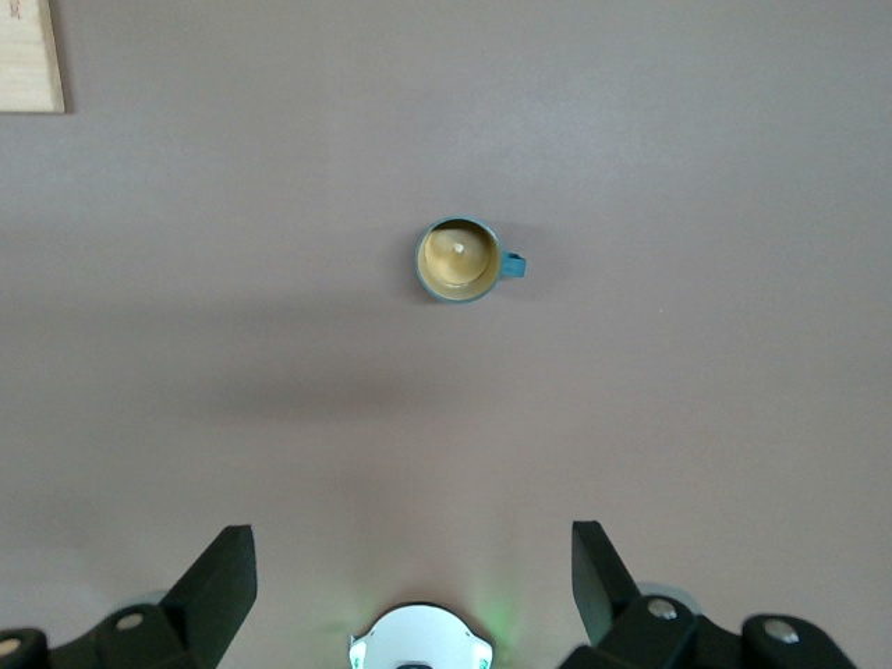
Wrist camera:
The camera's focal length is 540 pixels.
[request] Could you tell me how far to the left or right the cup is from the fingers?
[reply] 3.0cm to the right
[request] What distance along the pointing axis separates the jaws from the cup?
[reply] 43.6cm
[request] Which direction, up or down in its own view, must the hand go to point right at the cup?
[reply] Up
